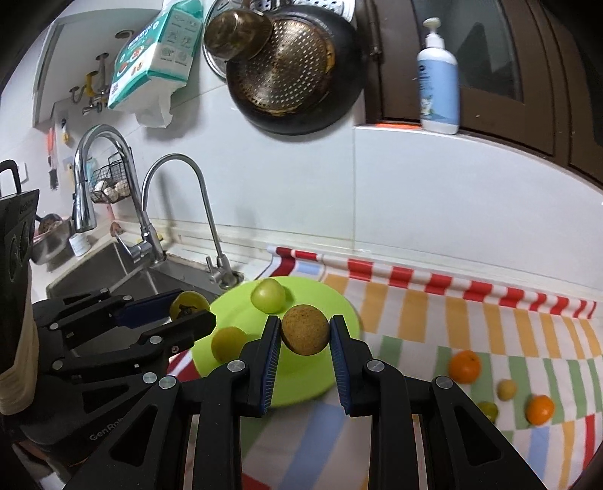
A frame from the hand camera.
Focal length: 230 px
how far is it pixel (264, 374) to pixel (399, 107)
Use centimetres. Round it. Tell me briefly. Pixel (264, 374) and pixel (399, 107) are 40 cm apart.
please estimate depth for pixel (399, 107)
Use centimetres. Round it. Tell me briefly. Pixel (399, 107) sits 30 cm from the camera.
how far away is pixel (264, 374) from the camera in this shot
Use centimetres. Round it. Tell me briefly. The distance between the lens and pixel (264, 374) is 8 cm.
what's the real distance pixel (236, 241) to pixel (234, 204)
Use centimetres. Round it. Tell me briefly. distance from pixel (236, 241) to pixel (234, 204) is roughly 8 cm
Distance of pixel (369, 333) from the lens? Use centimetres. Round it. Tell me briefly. Pixel (369, 333) is at a depth of 29 cm.
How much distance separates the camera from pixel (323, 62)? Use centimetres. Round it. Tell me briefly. From the viewpoint of this photo, pixel (323, 62) is 21 cm away.
